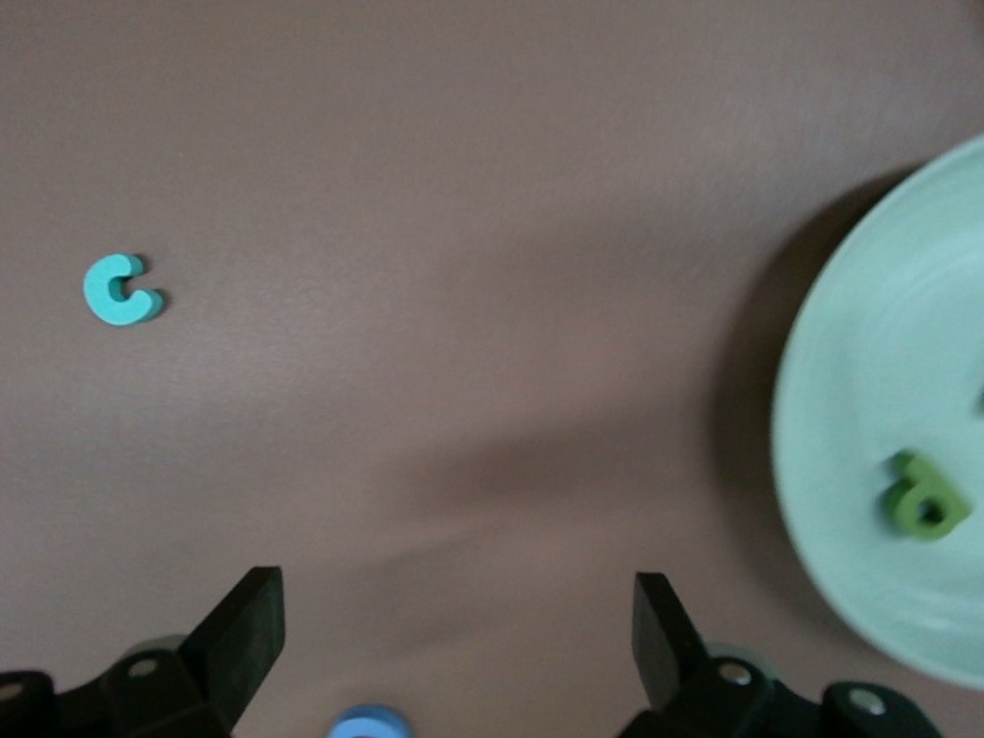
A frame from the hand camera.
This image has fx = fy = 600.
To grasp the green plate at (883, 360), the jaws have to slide right.
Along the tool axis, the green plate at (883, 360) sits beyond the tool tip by six centimetres.
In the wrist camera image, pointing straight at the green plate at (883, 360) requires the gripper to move up.
